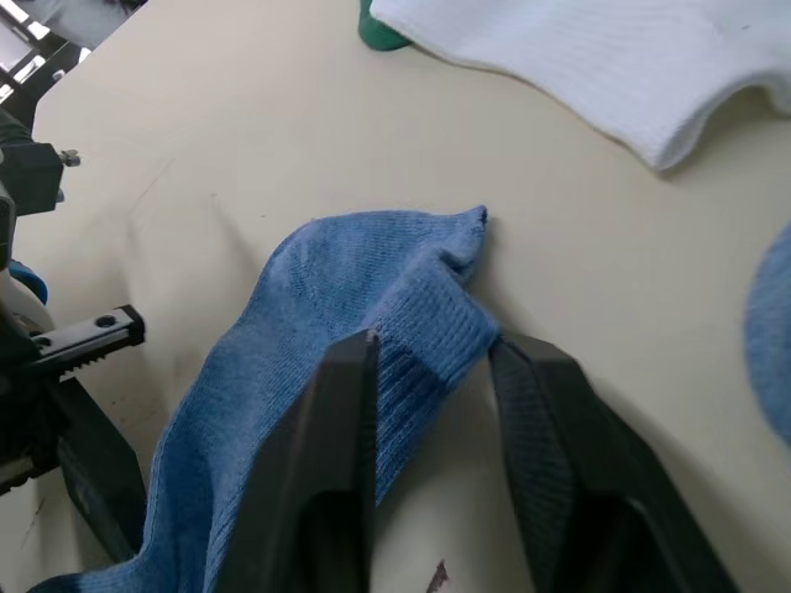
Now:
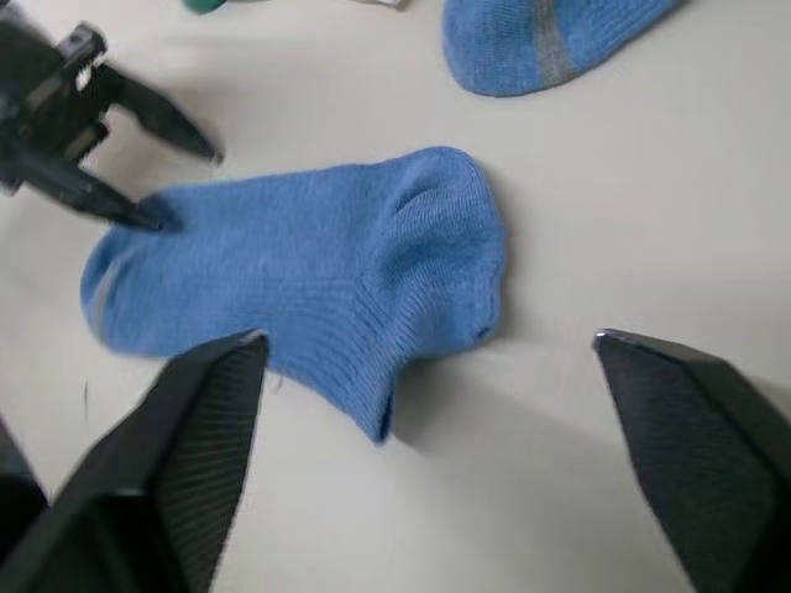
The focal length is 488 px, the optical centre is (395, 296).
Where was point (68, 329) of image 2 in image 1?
hidden
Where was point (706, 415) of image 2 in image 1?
on the gripper
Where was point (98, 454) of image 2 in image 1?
on the gripper
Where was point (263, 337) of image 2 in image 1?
on the gripper
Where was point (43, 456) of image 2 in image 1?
out of view
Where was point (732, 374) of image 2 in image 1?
on the gripper
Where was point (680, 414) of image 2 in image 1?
on the gripper
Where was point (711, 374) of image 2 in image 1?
on the gripper
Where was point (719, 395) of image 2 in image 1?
on the gripper
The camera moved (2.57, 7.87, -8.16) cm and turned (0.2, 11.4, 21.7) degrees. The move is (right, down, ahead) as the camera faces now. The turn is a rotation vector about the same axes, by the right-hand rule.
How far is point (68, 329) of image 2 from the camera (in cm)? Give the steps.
In image 1: hidden, so can't triangulate
Estimated depth ≈ 24.7 cm
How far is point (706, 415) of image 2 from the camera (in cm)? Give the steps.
In image 1: it moves with the camera, so can't triangulate
Estimated depth ≈ 6.8 cm
